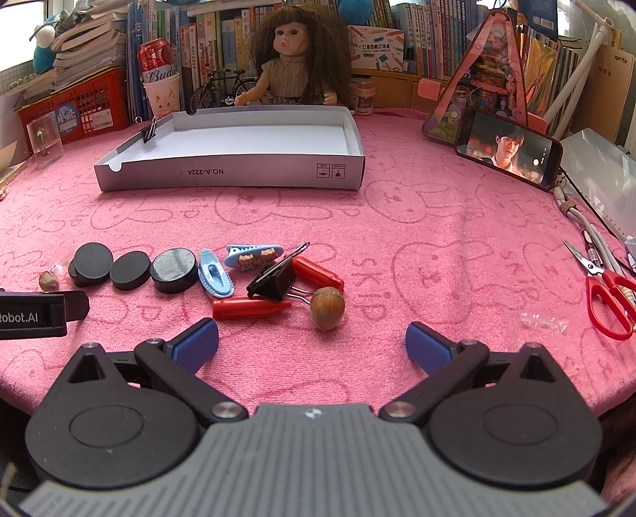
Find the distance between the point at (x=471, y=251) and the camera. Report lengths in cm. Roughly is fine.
Looks like 22 centimeters.
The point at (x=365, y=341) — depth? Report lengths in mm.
About 156 millimeters.
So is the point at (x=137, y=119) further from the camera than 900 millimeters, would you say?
No
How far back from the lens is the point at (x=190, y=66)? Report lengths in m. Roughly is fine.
0.51 meters from the camera.
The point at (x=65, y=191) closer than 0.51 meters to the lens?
Yes
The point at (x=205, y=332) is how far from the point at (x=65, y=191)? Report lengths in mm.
Somewhere around 364 millimeters.
